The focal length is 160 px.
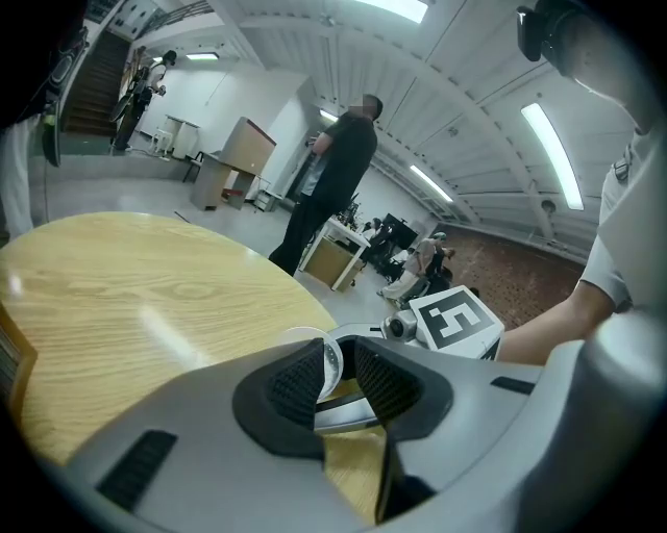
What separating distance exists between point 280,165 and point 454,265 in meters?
5.19

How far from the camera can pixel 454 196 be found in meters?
3.21

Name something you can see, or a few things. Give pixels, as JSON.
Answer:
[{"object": "clear round lid", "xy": [330, 357]}]

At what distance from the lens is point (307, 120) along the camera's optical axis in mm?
3033

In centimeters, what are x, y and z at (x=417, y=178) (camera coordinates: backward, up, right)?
(-373.3, 234.6, 223.7)

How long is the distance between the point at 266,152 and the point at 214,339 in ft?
9.45

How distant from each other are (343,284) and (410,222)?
394.1cm

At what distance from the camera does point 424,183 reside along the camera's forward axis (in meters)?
3.75

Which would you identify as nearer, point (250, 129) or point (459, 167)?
point (250, 129)

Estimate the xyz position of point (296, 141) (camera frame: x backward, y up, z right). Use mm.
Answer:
(-3341, 3122, -993)

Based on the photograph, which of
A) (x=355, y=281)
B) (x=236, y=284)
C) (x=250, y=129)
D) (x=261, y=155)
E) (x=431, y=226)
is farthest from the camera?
(x=431, y=226)

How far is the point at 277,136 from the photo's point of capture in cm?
263.6

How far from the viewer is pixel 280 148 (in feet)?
9.91

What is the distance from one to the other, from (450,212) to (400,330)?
5.47 m

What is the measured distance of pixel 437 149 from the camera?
2262 millimetres

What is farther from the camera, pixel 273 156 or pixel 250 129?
pixel 273 156

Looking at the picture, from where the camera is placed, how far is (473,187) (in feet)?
8.05

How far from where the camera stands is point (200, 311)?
6.42 inches
